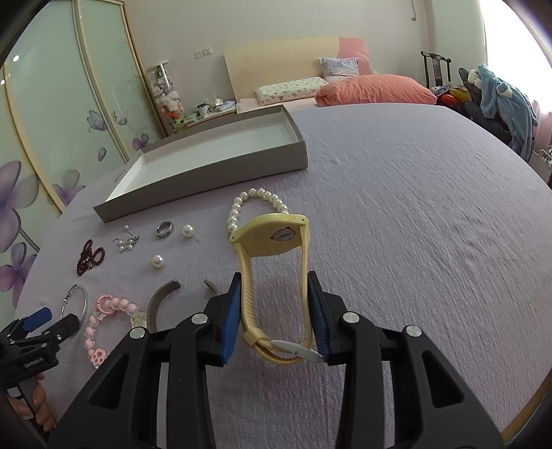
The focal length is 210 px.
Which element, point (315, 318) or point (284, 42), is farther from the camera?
point (284, 42)

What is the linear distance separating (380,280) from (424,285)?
3.5cm

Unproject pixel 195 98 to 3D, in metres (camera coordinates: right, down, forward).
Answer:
(-0.840, -1.320, 1.850)

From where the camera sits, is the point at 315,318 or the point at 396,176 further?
the point at 396,176

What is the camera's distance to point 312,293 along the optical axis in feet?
0.31

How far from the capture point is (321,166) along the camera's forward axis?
0.791ft

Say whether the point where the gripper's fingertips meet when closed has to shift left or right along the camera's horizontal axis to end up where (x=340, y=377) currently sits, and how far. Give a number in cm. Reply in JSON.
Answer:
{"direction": "right", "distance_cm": 3.6}

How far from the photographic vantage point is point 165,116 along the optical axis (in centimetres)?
177.5

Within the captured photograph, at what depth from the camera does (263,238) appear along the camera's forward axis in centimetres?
12.4

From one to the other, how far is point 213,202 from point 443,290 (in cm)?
23.5

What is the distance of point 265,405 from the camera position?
88 millimetres

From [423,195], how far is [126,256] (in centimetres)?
32.8

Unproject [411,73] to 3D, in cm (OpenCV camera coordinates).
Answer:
(172.7, -191.7, 176.6)

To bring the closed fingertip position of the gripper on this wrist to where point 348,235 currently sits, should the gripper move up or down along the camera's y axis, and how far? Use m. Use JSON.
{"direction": "up", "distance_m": 0.027}

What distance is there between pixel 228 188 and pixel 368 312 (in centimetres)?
19.6

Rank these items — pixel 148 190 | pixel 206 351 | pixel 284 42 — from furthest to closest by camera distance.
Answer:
pixel 284 42
pixel 148 190
pixel 206 351

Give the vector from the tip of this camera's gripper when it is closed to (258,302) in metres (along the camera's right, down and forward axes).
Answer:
(-0.013, 0.017, 0.010)

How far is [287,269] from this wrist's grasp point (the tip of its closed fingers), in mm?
26

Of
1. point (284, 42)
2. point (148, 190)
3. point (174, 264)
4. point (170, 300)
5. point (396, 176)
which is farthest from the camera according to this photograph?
point (284, 42)

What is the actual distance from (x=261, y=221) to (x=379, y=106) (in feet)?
1.49

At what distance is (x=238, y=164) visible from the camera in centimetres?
22.7

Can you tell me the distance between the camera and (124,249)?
0.21 meters

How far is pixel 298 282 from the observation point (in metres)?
0.14

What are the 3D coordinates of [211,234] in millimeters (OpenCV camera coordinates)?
(-61, 9, 195)

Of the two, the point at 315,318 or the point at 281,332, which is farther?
the point at 281,332

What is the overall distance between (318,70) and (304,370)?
92.95 inches

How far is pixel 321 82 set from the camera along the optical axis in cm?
157.5
